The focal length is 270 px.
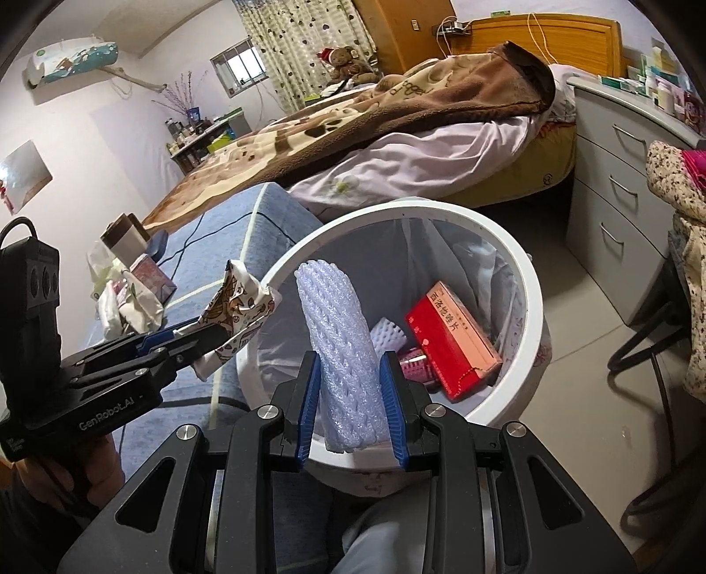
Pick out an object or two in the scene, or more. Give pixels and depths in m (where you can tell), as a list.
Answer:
- red box (449,340): 0.246 m
- white foam net sleeve (339,348)

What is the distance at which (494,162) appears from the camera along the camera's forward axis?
1.616 ft

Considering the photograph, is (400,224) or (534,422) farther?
(534,422)

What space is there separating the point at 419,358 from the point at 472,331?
0.069 metres

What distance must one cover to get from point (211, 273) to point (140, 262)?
0.370ft

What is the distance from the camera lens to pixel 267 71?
6.145ft

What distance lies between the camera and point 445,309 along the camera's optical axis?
0.853 feet

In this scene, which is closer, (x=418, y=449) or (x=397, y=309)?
(x=418, y=449)

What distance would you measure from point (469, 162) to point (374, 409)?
574mm

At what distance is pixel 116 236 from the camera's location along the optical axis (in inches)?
17.23

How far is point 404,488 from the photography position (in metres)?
0.154

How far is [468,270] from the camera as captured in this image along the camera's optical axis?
0.251 meters

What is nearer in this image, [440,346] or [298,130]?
[440,346]

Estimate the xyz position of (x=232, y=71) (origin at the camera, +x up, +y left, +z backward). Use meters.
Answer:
(2.230, 1.140, -1.878)

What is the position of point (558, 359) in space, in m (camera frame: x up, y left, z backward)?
(-0.171, -0.547, -0.524)

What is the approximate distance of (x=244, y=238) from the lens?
14.09 inches

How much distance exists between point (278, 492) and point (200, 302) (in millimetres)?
228

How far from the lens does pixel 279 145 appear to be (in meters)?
0.890
